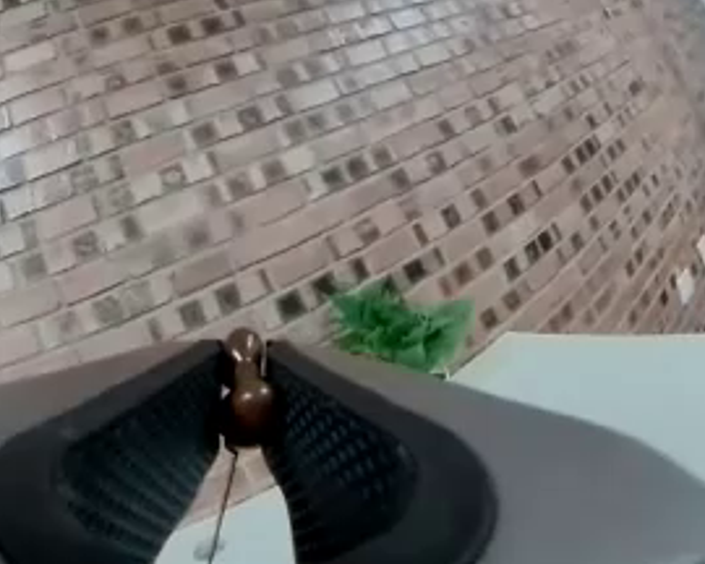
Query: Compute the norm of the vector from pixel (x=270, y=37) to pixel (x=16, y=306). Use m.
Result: About 0.749 meters.
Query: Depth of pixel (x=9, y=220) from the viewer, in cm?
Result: Somewhere near 52.5 centimeters.
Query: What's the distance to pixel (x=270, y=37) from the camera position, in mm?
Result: Looks like 727 millimeters.
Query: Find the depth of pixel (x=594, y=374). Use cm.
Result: Depth: 63.3 centimeters.
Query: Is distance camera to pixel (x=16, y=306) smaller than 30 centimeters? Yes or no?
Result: No
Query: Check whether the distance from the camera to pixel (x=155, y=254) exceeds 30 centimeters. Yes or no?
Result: Yes
